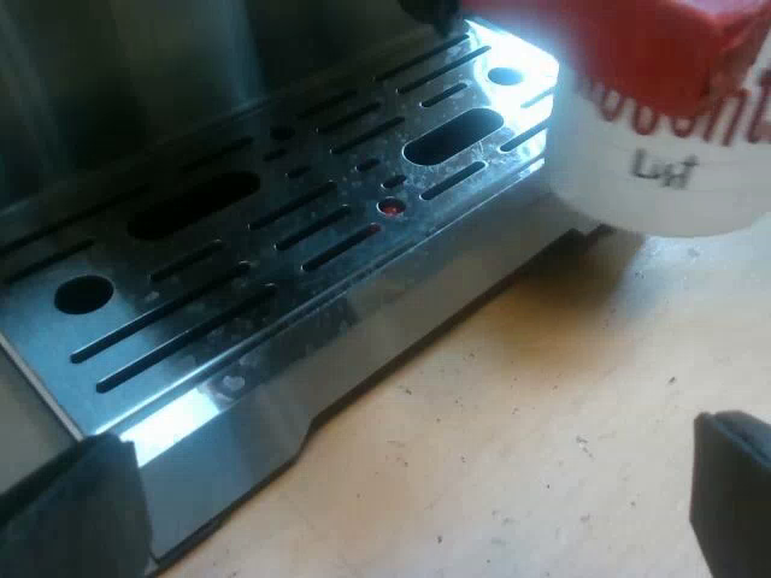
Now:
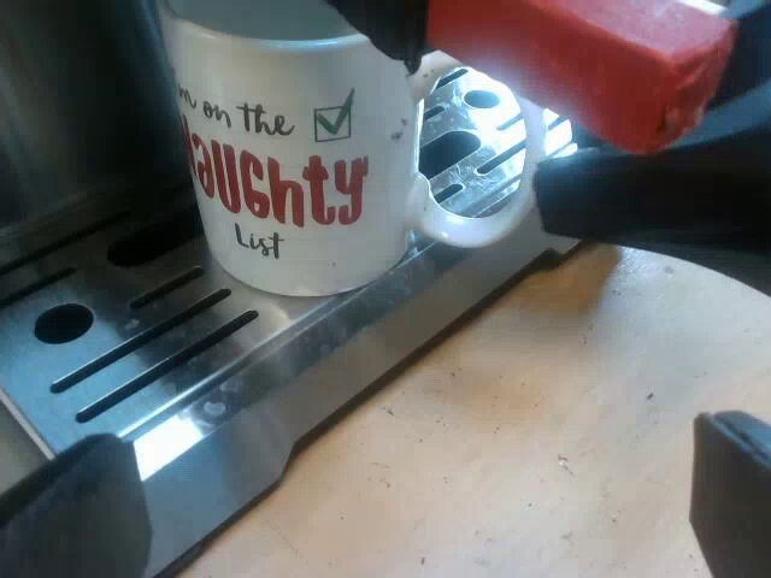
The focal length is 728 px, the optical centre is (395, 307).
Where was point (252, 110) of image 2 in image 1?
moved
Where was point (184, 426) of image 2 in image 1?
[203, 400]
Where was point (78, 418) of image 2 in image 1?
[98, 388]
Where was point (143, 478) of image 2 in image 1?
[162, 450]
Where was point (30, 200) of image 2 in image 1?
[50, 172]
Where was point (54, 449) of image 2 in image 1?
[74, 419]
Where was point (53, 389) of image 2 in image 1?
[73, 359]
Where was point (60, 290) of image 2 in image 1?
[80, 262]
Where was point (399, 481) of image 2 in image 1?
[416, 459]
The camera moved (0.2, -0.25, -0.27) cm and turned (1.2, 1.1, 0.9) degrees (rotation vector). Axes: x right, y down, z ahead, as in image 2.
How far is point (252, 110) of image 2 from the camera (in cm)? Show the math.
In image 1: it moved, so can't triangulate
Depth ~ 21.0 cm
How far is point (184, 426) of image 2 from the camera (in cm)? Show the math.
In image 1: (203, 400)
Lens distortion: small
With the camera's turn undone = (203, 400) rotated by (-1.2, -1.1, -0.9) degrees = (189, 419)
Parallax in y = 419 - 426 = -7 px, too small to triangulate
Depth ~ 22.1 cm
